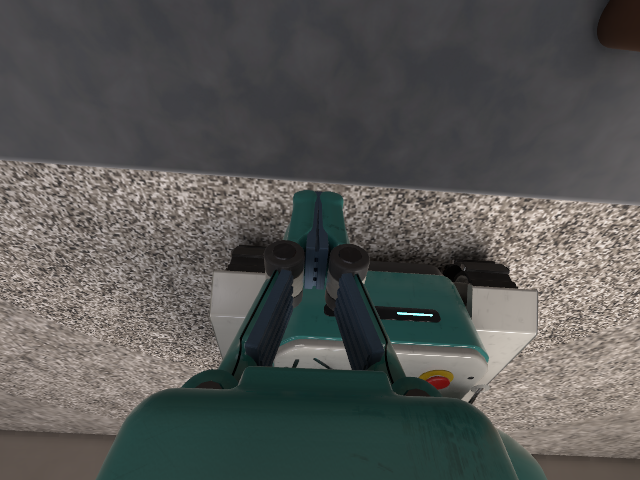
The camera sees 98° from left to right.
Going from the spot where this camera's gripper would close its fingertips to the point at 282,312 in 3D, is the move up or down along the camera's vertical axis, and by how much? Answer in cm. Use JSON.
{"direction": "down", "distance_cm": 3.1}

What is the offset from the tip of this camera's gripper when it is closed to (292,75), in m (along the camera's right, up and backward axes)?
(-0.029, 0.175, -0.171)

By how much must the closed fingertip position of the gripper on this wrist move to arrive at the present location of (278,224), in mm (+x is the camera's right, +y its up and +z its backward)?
(-73, 21, -361)

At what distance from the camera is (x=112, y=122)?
1.124 feet

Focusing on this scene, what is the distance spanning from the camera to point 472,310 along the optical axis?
42.7cm

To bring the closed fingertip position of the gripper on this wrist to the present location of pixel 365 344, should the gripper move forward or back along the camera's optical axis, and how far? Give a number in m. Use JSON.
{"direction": "back", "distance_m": 0.058}

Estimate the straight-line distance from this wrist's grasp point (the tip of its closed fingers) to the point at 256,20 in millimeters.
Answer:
263

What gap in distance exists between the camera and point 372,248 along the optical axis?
0.528 m

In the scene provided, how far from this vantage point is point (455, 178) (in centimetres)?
38.1

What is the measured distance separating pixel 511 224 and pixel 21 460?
197.5 cm

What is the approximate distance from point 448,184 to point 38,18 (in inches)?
19.54

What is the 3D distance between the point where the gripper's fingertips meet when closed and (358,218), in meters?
0.358

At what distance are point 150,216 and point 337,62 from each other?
0.402 m

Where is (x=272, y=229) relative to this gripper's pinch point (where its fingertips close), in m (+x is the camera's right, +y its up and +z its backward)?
(-0.085, 0.012, -0.368)

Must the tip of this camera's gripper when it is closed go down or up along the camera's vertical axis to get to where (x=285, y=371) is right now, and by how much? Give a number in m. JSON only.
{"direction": "down", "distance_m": 0.035}

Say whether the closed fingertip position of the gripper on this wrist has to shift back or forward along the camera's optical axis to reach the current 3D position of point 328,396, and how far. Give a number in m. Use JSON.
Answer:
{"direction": "back", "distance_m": 0.082}

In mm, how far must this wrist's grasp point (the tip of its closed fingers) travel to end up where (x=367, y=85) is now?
248

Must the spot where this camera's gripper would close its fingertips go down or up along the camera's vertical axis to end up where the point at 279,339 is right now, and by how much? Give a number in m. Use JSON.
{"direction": "down", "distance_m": 0.041}

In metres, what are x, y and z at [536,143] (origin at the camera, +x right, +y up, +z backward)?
(0.272, 0.121, -0.348)

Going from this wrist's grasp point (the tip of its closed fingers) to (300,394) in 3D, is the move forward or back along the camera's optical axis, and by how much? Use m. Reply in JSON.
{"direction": "back", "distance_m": 0.082}
